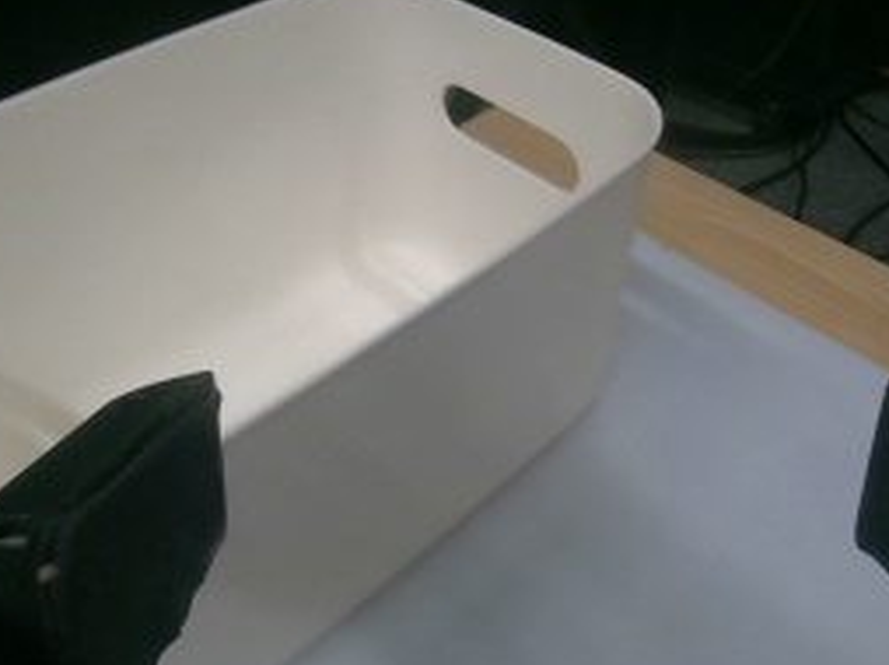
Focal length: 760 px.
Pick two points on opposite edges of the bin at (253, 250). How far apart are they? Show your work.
Physical size ≈ 22.7 cm
Edges: (136, 49), (363, 599)
Size in pixels = √((363 − 136)² + (599 − 49)²) = 595 px
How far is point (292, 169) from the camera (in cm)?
37.0
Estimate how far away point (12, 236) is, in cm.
29.5
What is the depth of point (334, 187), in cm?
39.3
